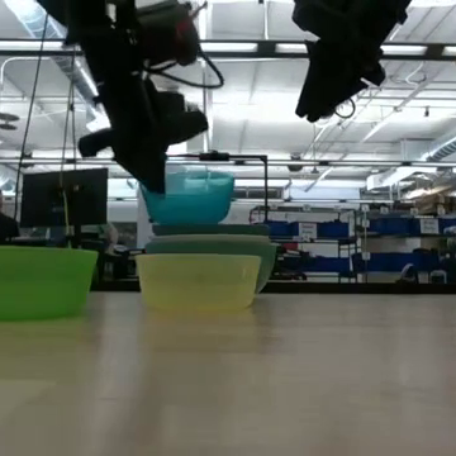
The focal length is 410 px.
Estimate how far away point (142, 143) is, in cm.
50.9
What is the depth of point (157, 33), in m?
0.470
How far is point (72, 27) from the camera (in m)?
0.448
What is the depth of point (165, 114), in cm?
51.6
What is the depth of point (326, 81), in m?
0.447
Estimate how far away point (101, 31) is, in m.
0.449
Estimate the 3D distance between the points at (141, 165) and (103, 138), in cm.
7.9
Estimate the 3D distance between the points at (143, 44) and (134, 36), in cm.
1.9
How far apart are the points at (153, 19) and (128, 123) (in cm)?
12.0
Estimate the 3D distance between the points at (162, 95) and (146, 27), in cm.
8.1
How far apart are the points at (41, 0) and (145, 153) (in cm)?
21.1
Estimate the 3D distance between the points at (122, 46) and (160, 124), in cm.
9.9
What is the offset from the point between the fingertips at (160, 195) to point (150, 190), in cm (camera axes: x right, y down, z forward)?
-1.2, -0.6, -0.8
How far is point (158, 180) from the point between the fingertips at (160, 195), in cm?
2.6
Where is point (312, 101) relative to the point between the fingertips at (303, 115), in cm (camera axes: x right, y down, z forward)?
0.3, -0.7, -3.2
